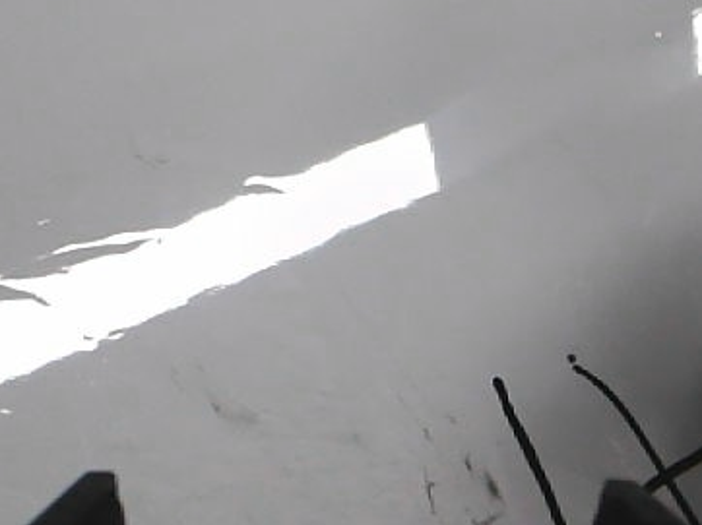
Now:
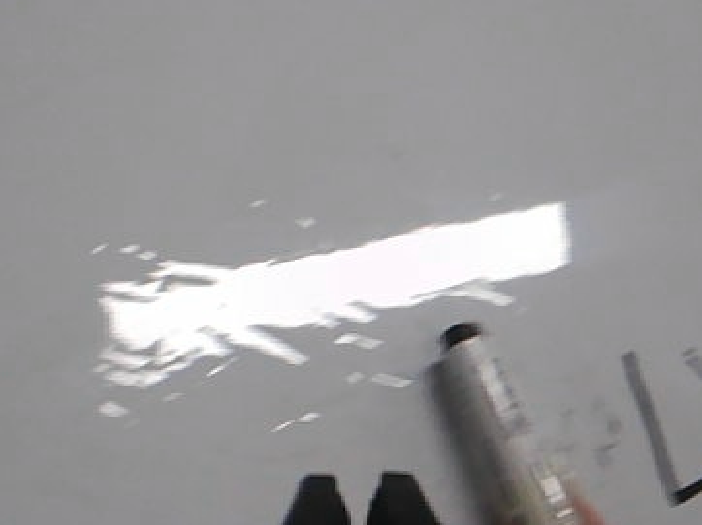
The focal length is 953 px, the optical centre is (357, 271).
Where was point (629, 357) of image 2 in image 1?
[499, 384]
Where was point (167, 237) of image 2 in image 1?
out of view
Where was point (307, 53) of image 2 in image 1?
[3, 44]
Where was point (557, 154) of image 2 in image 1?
[367, 126]
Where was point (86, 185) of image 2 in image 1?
out of view
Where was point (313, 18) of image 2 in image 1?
out of view
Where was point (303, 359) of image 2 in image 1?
hidden
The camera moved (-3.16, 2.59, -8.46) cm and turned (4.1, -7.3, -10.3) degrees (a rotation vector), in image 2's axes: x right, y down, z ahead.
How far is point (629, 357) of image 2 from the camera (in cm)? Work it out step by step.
In image 1: (499, 384)
Lens distortion: small
Corrected for the turn = (499, 384) rotated by (-4.1, 7.3, 10.3) degrees = (598, 493)
Shift in y = 493 - 357 = 136 px
Pixels from centre = 493 - 271 = 222 px
Depth = (focal length × move down - pixels from centre × move ahead) / shift = (953 × 2.59 - 222 × (-8.46)) / 136 = (2468.27 - (-1878.12)) / 136 = 4346.39 / 136 = 32.0 cm
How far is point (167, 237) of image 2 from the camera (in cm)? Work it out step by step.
In image 1: out of view, so can't triangulate
Estimated depth ≈ 30.6 cm
